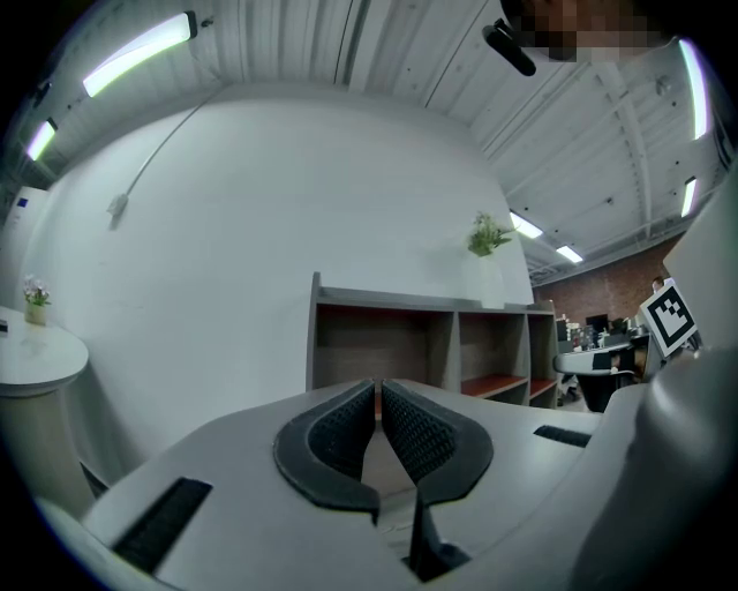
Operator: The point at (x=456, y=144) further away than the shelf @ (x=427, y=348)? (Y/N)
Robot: Y
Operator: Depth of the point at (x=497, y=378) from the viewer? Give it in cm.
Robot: about 46.6 cm
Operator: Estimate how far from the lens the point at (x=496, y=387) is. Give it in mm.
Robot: about 381 mm
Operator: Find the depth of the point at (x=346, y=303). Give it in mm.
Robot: about 319 mm
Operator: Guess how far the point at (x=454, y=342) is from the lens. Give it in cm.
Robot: about 36.5 cm
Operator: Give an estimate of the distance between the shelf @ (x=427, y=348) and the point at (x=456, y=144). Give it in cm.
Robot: about 123.6 cm
